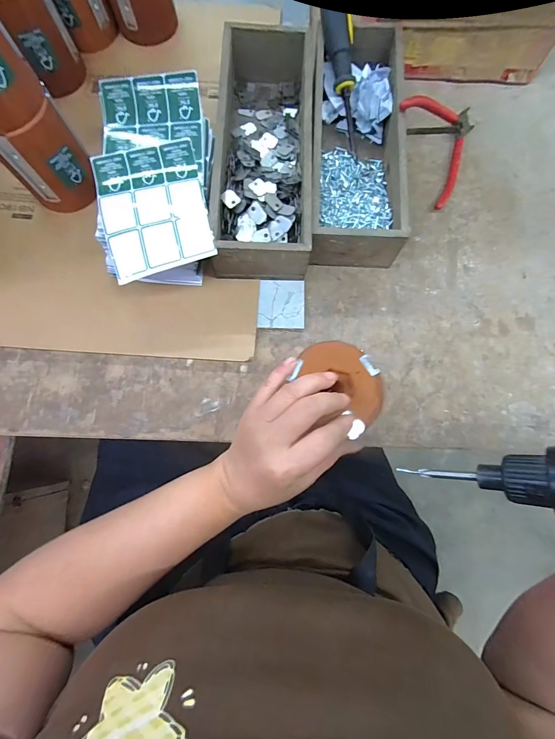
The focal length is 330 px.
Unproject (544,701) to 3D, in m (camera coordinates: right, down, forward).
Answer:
(0.162, 0.202, 0.200)

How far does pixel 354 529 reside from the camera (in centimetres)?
34.4

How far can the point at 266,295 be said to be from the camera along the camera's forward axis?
37.5 centimetres

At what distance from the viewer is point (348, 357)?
0.889ft

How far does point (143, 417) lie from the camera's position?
0.35m

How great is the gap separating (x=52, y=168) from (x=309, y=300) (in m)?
0.30

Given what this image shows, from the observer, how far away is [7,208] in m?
0.39

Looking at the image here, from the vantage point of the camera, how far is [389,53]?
0.39 meters

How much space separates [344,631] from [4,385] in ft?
1.32

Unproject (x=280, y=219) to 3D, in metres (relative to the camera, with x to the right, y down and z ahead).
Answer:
(0.004, -0.157, 0.345)

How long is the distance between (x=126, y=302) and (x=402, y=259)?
12.85 inches

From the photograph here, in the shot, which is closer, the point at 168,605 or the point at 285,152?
the point at 168,605

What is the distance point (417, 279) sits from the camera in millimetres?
390

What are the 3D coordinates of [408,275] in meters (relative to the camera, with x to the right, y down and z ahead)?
(0.155, -0.111, 0.391)

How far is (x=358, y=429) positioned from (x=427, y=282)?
0.23m

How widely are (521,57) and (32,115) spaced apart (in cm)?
57.3

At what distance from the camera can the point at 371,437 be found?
0.35 m

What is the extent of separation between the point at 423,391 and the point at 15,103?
1.547 feet

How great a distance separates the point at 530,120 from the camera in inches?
17.39

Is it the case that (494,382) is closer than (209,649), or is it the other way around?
(209,649)

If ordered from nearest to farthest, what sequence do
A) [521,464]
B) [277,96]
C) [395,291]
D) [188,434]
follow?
[521,464] → [188,434] → [395,291] → [277,96]

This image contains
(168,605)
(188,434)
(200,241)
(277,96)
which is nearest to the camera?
(168,605)

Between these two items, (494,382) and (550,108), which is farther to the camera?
(550,108)
